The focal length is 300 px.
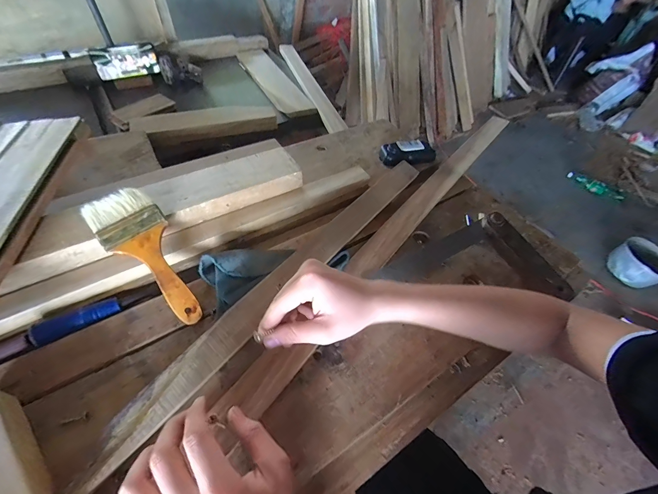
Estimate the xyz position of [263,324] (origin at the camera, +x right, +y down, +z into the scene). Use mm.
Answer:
(-64, 75, 295)

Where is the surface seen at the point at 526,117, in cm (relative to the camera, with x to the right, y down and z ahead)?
(143.0, -93.8, 218.7)

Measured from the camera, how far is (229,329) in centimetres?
33.4

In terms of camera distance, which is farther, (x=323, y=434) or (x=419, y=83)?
(x=419, y=83)

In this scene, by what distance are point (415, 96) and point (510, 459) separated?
2004 mm

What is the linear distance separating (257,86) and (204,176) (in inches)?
23.34

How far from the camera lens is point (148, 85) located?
0.87 m

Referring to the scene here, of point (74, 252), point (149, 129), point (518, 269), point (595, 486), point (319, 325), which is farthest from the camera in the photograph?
point (595, 486)

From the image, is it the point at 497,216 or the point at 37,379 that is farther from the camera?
the point at 497,216

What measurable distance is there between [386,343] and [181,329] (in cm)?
24.6

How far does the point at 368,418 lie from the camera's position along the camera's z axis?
12.34 inches

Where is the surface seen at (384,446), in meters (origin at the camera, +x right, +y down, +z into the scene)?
(0.057, 0.207, 0.313)

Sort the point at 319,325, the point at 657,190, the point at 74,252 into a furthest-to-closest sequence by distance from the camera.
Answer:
1. the point at 657,190
2. the point at 74,252
3. the point at 319,325

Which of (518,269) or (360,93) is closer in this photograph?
(518,269)

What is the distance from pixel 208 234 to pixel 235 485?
0.30 metres

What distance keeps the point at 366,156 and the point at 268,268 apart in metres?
0.33

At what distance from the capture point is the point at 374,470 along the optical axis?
302 mm

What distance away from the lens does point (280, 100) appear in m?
0.83

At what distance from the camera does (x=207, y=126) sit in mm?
699

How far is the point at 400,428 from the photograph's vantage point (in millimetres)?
326

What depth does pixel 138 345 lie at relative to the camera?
34.7cm

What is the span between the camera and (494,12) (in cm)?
215.4

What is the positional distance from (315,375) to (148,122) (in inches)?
26.36
